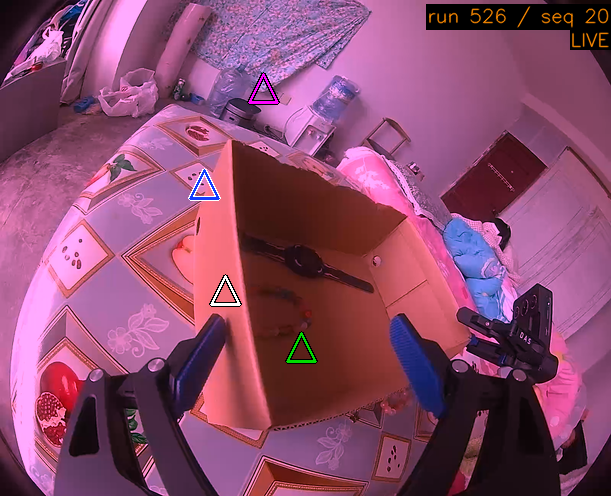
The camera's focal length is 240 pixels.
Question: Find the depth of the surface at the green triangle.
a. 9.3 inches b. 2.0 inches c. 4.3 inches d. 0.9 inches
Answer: a.

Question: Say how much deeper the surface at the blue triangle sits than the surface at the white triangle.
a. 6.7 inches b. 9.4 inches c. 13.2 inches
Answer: a.

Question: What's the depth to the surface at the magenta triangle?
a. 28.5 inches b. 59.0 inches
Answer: b.

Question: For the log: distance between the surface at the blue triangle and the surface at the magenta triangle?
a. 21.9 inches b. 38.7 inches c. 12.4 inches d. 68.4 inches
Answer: d.

